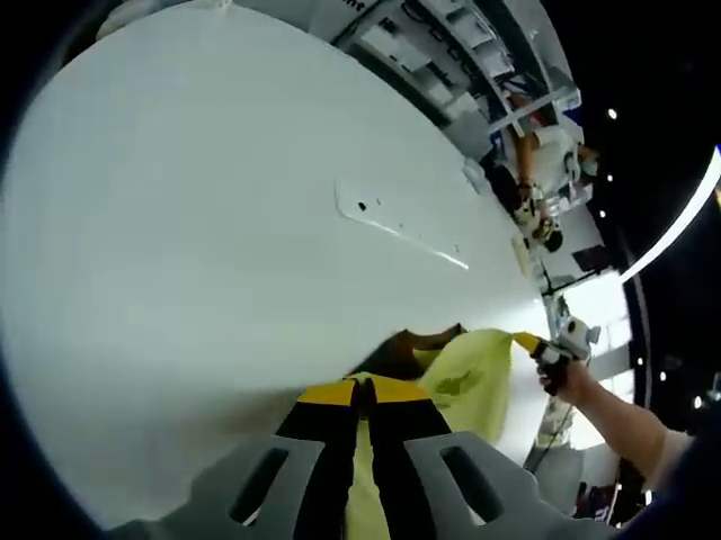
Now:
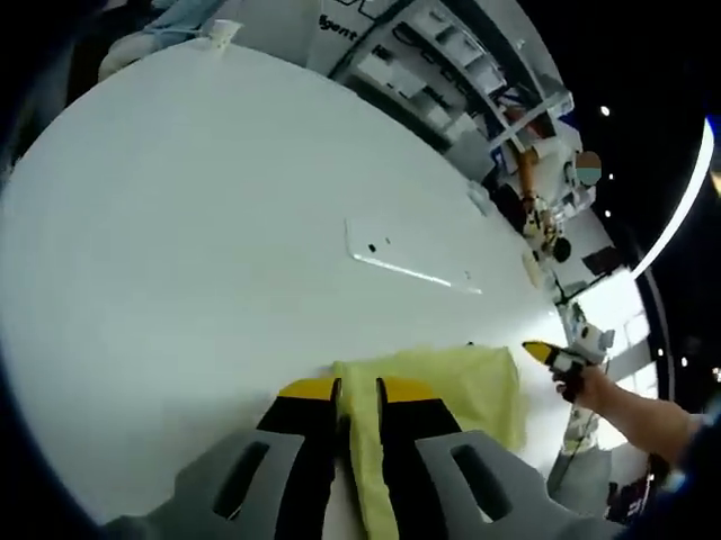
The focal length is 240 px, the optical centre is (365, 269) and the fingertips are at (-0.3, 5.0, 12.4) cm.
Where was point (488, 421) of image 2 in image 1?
[469, 409]
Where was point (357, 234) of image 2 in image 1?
[347, 192]
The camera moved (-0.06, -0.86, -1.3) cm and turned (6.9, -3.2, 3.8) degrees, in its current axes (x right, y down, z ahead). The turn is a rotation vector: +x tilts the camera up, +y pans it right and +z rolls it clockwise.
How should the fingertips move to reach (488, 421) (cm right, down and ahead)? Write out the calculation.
Match in image 1: (469, 409)
Lens distortion: too large to triangulate
Depth by eye ~ 22.9 cm
Right of the camera ~ 15.6 cm
Down from the camera ~ 19.3 cm
Offset = (right, down, depth) - fingertips = (15.6, 19.3, 22.9) - (-0.3, 5.0, 12.4) = (15.9, 14.3, 10.5) cm
Between the fingers? no
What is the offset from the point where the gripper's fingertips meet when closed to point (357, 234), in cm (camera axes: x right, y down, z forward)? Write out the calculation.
Match in image 1: (347, 192)
Lens distortion: small
Corrected for the turn = (347, 192) rotated by (-6.9, 3.2, -3.8) degrees = (357, 224)
Shift in y = 224 - 234 = -10 px
Pixels from centre = 224 - 269 = -45 px
Depth = (focal length * move down - pixels from centre * move ahead) / shift = (240 * (-0.86) - (-45) * (-1.3)) / (-10) = (-206.4 - 58.5) / (-10) = -264.9 / (-10) = 26.5 cm
Right of the camera = (x - centre x) * depth / focal length = (357 - 365) * 26.5 / 240 = -0.9 cm
Down from the camera = (y - centre y) * depth / focal length = (234 - 269) * 26.5 / 240 = -3.9 cm
Offset = (right, down, depth) - fingertips = (-0.9, -3.9, 26.5) - (-0.3, 5.0, 12.4) = (-0.6, -8.9, 14.1) cm
Between the fingers? no
